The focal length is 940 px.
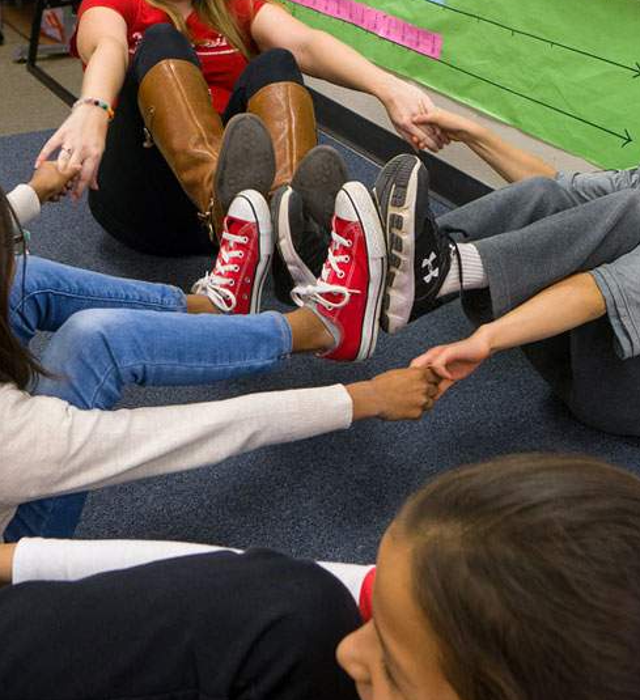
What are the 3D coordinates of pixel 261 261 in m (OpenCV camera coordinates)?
(-0.10, -0.15, 1.59)

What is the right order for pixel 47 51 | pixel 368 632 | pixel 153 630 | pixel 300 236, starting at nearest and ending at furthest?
pixel 368 632 < pixel 153 630 < pixel 300 236 < pixel 47 51

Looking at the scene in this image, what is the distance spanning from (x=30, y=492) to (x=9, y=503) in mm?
37

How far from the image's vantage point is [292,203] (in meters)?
1.59

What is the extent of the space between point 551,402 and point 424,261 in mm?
491

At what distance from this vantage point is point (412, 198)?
4.73 feet

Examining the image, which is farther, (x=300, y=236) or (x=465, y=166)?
(x=465, y=166)

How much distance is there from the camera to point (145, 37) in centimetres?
193

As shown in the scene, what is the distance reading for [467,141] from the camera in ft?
6.07

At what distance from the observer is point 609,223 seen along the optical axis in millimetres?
1494

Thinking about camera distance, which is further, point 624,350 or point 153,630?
point 624,350

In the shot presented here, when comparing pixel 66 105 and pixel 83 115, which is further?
pixel 66 105

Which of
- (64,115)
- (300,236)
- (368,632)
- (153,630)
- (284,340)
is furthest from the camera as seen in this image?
(64,115)

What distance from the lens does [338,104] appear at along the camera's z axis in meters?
3.03

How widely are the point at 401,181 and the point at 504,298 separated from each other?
25 centimetres

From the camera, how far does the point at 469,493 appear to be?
598mm

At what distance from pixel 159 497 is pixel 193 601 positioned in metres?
0.68

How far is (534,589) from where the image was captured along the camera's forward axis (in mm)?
542

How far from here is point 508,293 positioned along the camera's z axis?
1486 mm

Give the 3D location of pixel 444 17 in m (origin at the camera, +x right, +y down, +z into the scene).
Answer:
(0.33, -0.88, 2.51)

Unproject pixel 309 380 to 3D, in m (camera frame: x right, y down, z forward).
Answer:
(-0.02, 0.06, 1.81)

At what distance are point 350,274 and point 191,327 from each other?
295 millimetres

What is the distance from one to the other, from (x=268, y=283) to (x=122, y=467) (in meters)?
1.15
